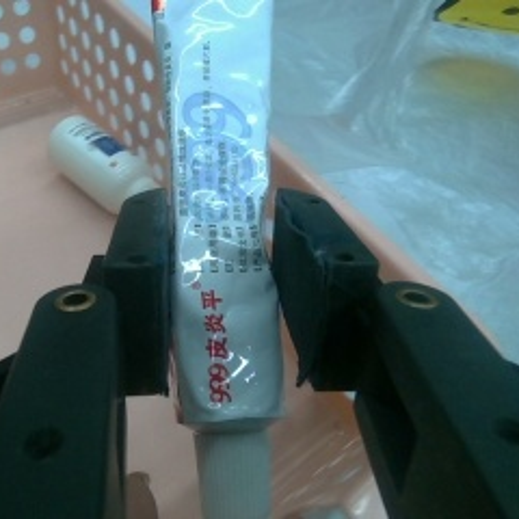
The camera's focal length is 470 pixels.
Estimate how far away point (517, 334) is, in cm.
22.6
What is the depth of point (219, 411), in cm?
8.5
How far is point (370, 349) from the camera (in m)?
0.08
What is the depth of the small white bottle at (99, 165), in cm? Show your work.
Physical span ≈ 2.8 cm
Opposite edges: (82, 187), (118, 143)
Span in pixels = √((118 - 82)² + (187 - 143)²) = 57 px
Depth = focal length × physical span / span in pixels = 470 × 2.8 / 57 = 23.1 cm
